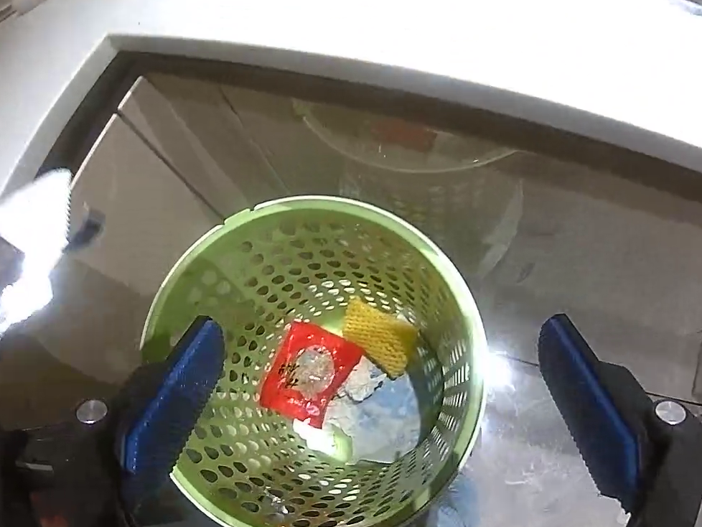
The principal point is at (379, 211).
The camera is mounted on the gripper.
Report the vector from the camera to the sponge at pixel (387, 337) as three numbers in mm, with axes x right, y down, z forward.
[10, 157, 499]
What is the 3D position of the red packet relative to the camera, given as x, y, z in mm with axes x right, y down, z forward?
[-75, 186, 496]
